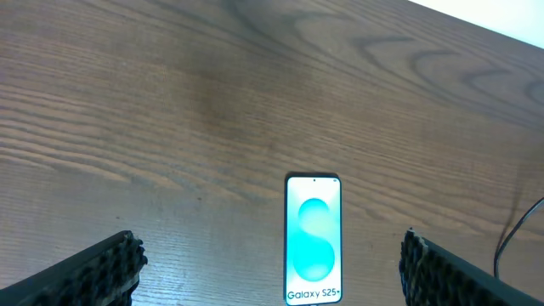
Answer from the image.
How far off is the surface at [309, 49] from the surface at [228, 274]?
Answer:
Approximately 312 mm.
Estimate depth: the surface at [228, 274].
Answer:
Approximately 324 mm.
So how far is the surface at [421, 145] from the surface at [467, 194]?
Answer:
Approximately 108 mm.
